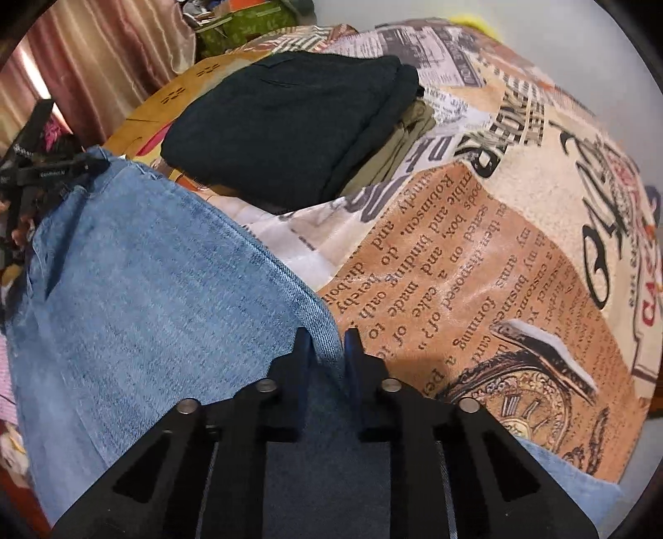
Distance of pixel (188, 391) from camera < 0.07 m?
no
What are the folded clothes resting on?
A newsprint-patterned bedspread
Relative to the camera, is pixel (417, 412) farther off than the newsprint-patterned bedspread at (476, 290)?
no
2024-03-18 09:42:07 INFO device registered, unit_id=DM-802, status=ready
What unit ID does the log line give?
The unit ID in the log line is DM-802.
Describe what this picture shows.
Black grippers hold a piece of blue denim over a newsprint-patterned cloth, with dark and olive folded clothes stacked behind it.
